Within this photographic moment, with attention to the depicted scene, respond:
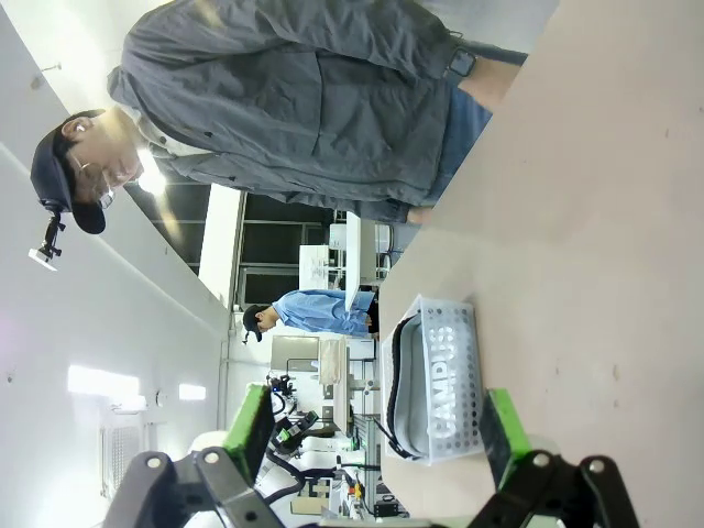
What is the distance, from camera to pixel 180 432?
377.2 centimetres

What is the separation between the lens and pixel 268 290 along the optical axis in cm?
583.5

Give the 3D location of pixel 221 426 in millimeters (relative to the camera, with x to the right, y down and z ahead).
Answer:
(-1895, 2184, 5238)

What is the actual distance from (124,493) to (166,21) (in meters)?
0.60

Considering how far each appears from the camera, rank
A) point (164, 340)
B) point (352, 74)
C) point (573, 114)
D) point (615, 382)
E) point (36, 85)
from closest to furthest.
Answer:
point (615, 382) → point (573, 114) → point (352, 74) → point (36, 85) → point (164, 340)

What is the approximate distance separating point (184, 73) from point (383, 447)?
1.05m

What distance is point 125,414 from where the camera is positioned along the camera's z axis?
266.7 centimetres

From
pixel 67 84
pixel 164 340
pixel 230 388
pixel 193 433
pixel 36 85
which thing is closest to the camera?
pixel 36 85

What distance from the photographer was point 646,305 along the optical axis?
20.6cm

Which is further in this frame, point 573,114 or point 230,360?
point 230,360

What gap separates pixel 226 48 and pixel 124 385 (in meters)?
3.03

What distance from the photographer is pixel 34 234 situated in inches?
67.10

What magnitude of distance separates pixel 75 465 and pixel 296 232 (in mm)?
4522

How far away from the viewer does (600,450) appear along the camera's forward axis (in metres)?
0.23

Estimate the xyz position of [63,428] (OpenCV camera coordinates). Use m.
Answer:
(-1.783, 0.945, 1.849)

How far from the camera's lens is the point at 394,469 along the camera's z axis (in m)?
0.93

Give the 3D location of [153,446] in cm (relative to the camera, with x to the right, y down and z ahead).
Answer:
(-182.1, 156.2, 307.6)

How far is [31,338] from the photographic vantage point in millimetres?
1666

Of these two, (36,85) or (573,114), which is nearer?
(573,114)

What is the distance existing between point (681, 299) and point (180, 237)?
19.850 feet

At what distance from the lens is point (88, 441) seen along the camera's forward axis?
2096 millimetres

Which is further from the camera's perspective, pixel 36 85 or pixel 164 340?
pixel 164 340

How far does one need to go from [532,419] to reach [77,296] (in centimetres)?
267.8
